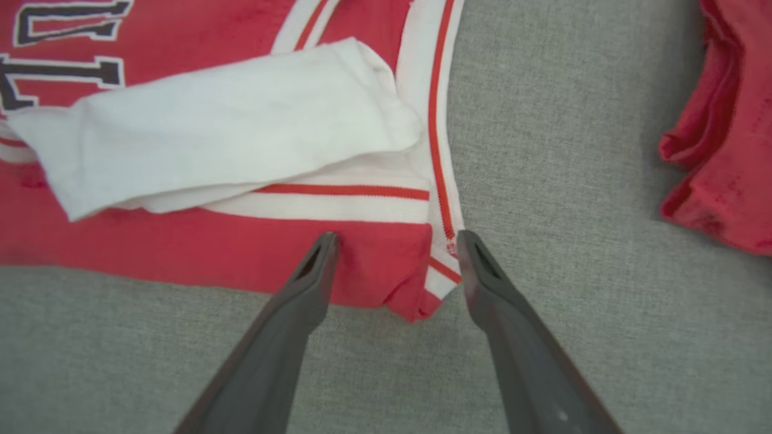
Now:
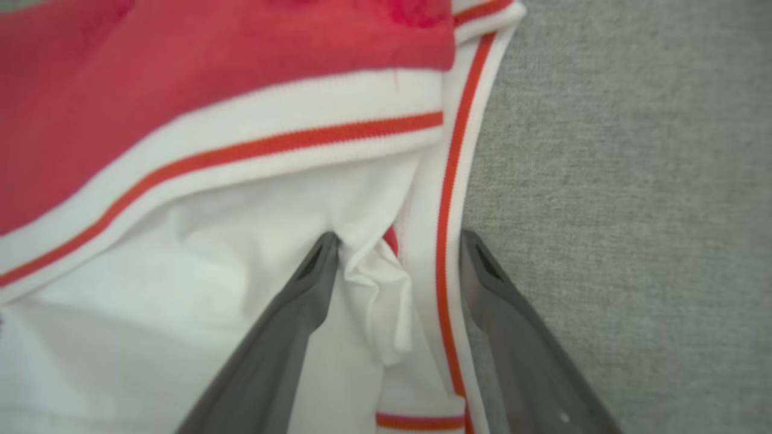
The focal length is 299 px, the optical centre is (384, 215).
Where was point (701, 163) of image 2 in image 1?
[567, 268]
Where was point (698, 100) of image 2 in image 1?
[568, 226]
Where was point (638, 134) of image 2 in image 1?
[528, 244]
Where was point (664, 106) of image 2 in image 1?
[547, 227]
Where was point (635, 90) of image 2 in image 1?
[529, 214]
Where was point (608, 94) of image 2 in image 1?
[512, 214]
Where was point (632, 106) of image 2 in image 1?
[526, 225]
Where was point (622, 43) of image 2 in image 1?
[524, 182]
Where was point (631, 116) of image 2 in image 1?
[525, 231]
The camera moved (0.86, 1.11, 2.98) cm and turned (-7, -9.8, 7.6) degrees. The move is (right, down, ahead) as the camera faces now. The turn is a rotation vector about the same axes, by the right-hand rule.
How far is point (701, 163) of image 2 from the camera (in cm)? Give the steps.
In image 1: (567, 268)
Lens distortion: too large to triangulate
Depth by eye ≈ 8.1 cm
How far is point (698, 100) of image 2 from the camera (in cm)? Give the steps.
In image 1: (568, 226)
Lens distortion: too large to triangulate
Depth by eye ≈ 8.0 cm
